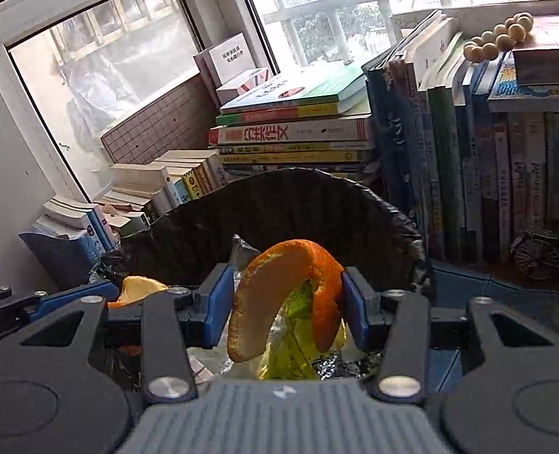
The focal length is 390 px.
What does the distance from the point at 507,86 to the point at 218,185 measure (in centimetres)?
41.8

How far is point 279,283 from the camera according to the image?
13.8 centimetres

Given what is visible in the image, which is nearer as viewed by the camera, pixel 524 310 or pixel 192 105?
pixel 524 310

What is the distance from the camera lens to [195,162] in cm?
56.9

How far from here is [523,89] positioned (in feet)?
1.118

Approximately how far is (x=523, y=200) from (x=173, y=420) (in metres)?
0.482

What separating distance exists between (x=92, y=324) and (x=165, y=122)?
2.286 feet

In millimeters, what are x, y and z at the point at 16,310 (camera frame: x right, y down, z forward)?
(-155, 54, 194)

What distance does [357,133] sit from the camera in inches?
17.91

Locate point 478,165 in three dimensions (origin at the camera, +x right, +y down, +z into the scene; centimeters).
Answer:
(23.3, -6.7, 42.1)

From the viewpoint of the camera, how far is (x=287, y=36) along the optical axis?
79.3 centimetres

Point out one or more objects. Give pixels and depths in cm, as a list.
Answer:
- curled orange peel strip [259, 297]: 13.8 cm
- bin [291, 206]: 38.4 cm

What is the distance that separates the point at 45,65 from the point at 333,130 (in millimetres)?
488

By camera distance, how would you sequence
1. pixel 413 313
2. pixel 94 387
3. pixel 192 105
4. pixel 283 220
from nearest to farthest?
pixel 94 387
pixel 413 313
pixel 283 220
pixel 192 105

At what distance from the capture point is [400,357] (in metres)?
0.068

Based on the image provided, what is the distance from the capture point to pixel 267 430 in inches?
2.00

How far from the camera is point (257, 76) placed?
2.372ft

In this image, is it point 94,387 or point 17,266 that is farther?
point 17,266
